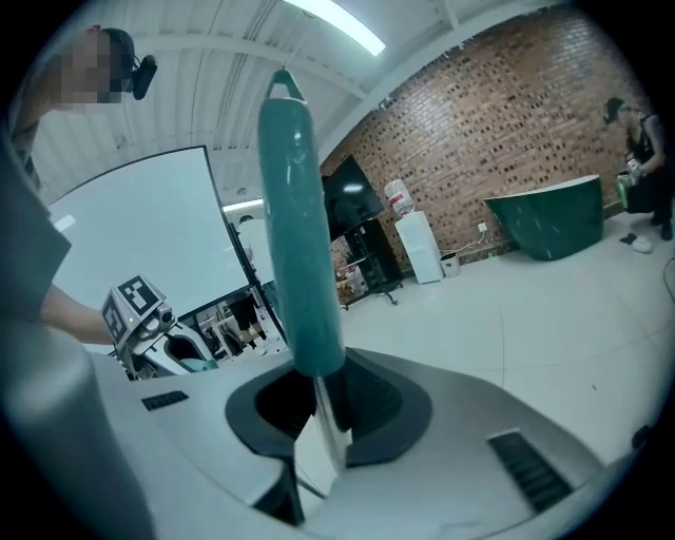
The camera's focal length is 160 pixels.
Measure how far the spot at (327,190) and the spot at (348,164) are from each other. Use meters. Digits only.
0.433
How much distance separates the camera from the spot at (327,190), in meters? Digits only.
1.838
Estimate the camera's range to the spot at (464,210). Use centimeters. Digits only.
143.2
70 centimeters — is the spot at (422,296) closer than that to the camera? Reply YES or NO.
NO.
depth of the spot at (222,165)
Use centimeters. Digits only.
179.0
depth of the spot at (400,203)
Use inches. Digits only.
64.5
